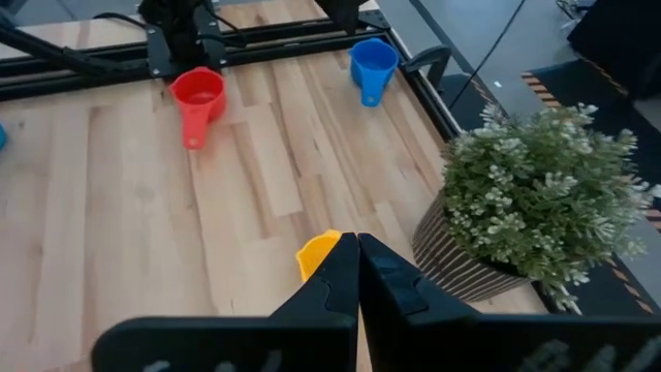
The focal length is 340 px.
When point (295, 115) and point (563, 18) are compared by distance to the camera, the closer is point (295, 115).
Seen from the camera, point (165, 35) lies at a depth of 52.2 centimeters.
Along the camera's viewing axis, point (351, 286) is 6.9 centimeters out.
In camera coordinates, point (390, 89) has a depth of 59.6 centimeters.
In this photo, of point (641, 165) and point (118, 63), the more distant one is point (641, 165).
